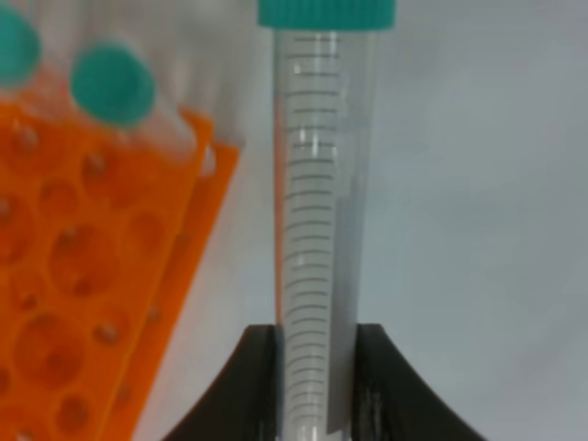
pixel 444,194 depth (from camera): 26.8 cm
pixel 185,270 / pixel 400,39 distance: 15.3 cm
pixel 83,190 z distance from camera: 23.4 cm
nearer to lens (pixel 400,39 / pixel 113,277): pixel 113,277
camera-to-pixel 527,202 distance: 26.5 cm
depth to pixel 86,198: 23.4 cm
pixel 185,270 z-depth: 26.2 cm
